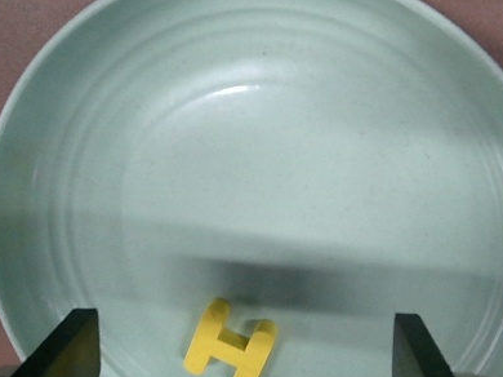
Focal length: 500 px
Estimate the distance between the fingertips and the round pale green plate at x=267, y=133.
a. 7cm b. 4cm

a.

